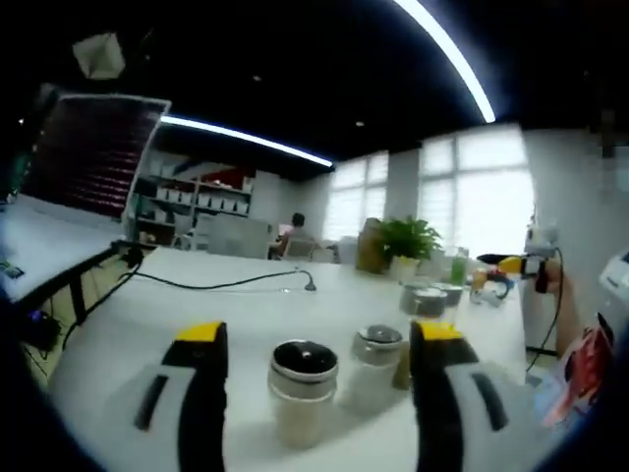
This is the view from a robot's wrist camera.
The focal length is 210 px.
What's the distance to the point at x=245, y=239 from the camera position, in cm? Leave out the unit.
154.3
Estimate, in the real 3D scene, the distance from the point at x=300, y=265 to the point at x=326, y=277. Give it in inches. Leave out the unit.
11.4
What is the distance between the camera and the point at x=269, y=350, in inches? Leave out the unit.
9.6
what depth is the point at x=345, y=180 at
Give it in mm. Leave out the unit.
4378
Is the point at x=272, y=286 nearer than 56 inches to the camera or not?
yes
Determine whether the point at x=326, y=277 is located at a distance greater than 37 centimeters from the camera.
yes
